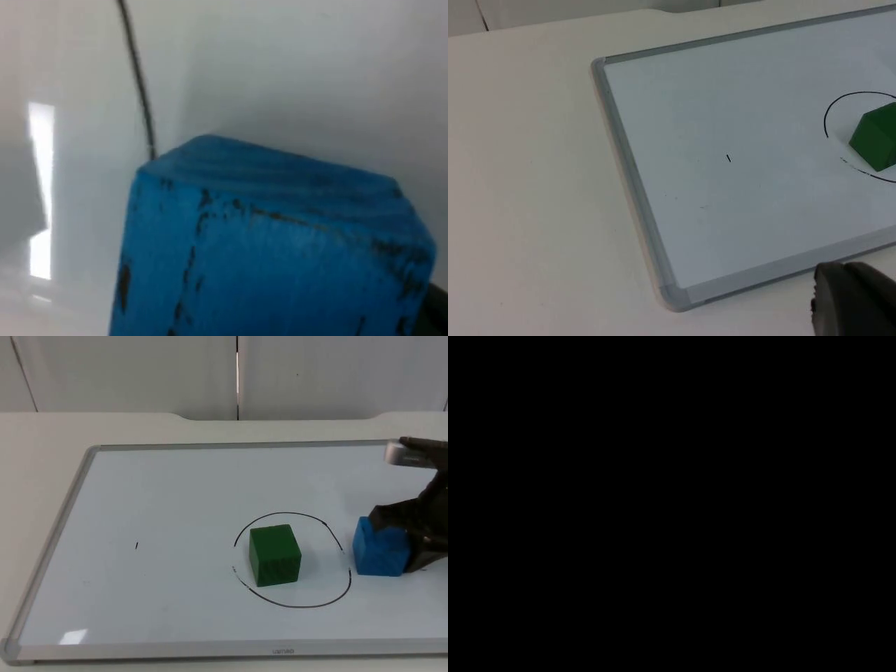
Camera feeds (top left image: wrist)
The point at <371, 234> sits 7.5 cm from the camera.
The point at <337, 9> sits 11.3 cm from the camera.
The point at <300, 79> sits 11.8 cm from the camera.
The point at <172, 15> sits 12.2 cm from the camera.
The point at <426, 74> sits 11.2 cm from the camera.
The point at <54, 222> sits 14.1 cm from the camera.
